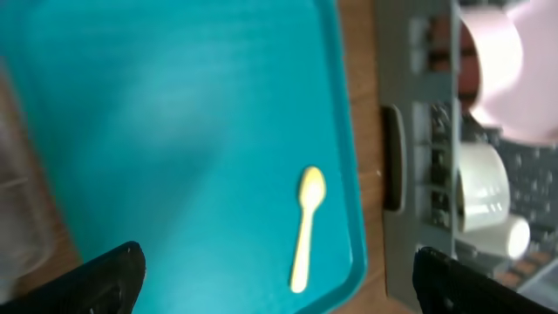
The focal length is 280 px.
Can you tell how far point (374, 76) is from the camera?
Answer: 381 millimetres
Camera-to-point (21, 225) range?
Answer: 228 millimetres
camera to point (512, 17) longer than camera to point (490, 82)?
Answer: yes
Depth estimate for point (534, 130), please.
Answer: 374 millimetres
distance from camera to point (322, 94)?
Answer: 344 millimetres
What's the depth to point (336, 90)?
Answer: 346 millimetres
Compute the norm of the vector from point (336, 90) to point (534, 130).
Answer: 276 millimetres
